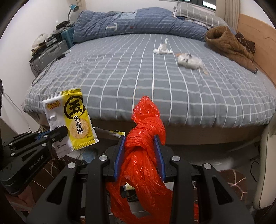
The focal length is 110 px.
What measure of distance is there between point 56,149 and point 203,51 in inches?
32.38

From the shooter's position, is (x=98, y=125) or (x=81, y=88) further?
(x=98, y=125)

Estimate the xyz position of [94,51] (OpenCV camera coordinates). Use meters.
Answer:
(-0.298, -0.388, 0.556)

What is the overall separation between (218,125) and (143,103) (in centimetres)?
26.2

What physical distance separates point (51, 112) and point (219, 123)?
407mm

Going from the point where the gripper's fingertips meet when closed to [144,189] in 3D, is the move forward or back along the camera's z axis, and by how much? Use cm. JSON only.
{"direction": "back", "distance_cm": 5.4}

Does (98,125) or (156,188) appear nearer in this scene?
(156,188)

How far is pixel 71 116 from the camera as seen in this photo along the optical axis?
6.13 inches

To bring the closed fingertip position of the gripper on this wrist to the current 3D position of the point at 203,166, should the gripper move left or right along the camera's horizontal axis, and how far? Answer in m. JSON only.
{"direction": "right", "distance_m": 0.045}

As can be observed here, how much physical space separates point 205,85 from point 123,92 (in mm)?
262

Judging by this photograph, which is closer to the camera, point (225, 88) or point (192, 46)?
point (225, 88)

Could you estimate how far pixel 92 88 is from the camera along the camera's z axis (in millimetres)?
309

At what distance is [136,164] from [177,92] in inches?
9.32

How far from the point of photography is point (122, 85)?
0.994 feet

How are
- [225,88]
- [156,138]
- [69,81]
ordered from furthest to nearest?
[69,81]
[225,88]
[156,138]

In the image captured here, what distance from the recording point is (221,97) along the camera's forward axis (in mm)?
265

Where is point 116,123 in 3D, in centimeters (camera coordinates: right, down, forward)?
(-8.1, 3.7, 35.4)

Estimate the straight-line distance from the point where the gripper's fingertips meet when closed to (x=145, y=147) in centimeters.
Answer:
2.9

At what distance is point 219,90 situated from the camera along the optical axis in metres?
0.28

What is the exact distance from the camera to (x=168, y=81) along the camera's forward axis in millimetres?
297

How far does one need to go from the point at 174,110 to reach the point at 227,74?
36.6 cm

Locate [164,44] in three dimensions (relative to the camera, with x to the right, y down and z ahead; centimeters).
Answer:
(11.3, -32.6, 42.6)

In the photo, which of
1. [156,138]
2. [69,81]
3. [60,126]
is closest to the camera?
[156,138]

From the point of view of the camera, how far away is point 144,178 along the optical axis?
8.3 centimetres

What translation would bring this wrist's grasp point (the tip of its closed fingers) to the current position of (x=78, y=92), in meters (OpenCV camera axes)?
(-0.107, -0.071, 0.027)

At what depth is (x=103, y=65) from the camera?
0.40m

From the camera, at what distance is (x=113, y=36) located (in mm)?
852
